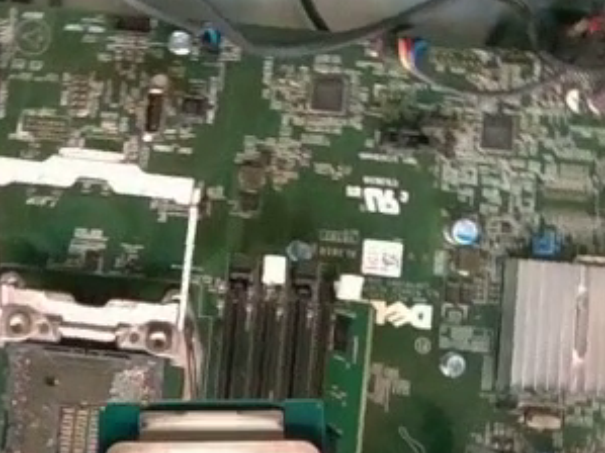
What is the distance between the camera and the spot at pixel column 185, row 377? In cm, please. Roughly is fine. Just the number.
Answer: 26
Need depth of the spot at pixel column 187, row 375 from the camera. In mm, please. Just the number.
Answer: 263
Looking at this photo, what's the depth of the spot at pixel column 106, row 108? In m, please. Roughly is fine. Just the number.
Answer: 0.26
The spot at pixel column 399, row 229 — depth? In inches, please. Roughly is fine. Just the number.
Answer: 11
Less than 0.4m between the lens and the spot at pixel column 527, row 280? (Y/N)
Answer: Y.
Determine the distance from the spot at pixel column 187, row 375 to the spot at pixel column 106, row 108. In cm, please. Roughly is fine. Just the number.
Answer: 9
